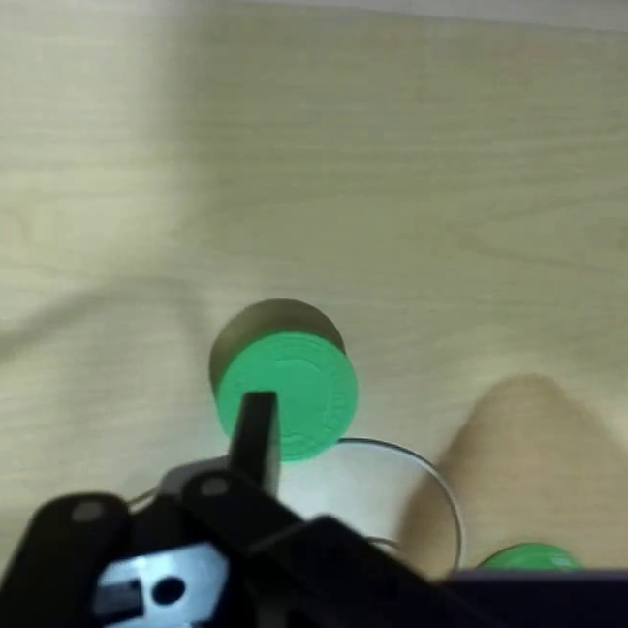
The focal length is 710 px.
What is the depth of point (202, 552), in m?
0.11
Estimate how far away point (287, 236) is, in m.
0.35
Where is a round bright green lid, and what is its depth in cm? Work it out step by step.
Pixel: (292, 364)
Edge pixels: (229, 363), (351, 422)
Span in the image = sqrt((351 - 229)**2 + (422 - 363)**2) = 136 px
Real span ~ 6.6 cm
Distance = focal length * real span / span in the image = 710 * 6.6 / 136 = 34.5 cm
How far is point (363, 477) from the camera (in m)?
0.39
